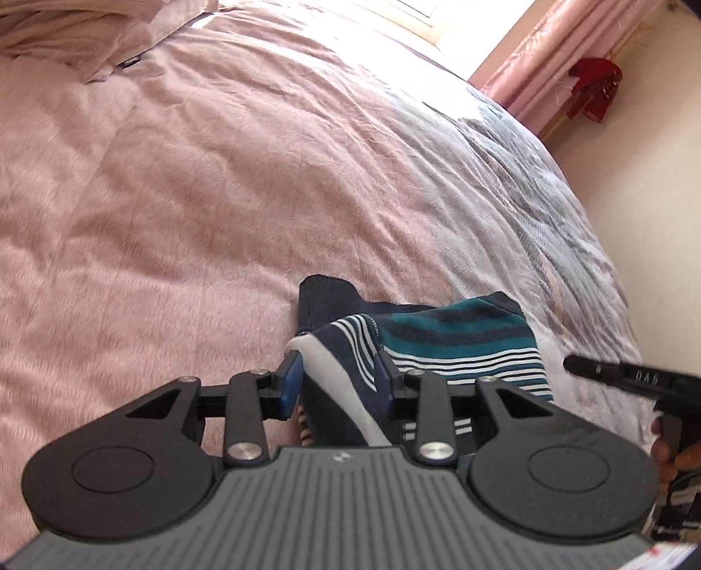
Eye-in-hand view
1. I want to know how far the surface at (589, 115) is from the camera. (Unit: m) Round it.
Around 1.37 m.
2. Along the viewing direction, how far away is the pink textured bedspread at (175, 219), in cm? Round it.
That's 24 cm.
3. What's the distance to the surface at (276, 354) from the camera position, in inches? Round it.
Estimated at 9 in.
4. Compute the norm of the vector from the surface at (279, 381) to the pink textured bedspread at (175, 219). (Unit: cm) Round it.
It comes to 20 cm.
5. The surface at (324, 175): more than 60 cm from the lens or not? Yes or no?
No.
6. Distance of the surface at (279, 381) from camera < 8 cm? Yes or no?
No.
